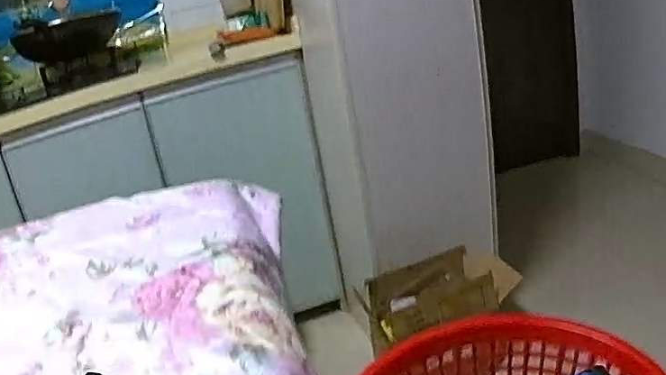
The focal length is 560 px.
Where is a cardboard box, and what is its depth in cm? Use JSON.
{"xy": [451, 286], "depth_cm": 114.1}
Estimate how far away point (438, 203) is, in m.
1.211
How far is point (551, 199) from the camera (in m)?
2.002
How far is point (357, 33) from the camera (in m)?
1.013
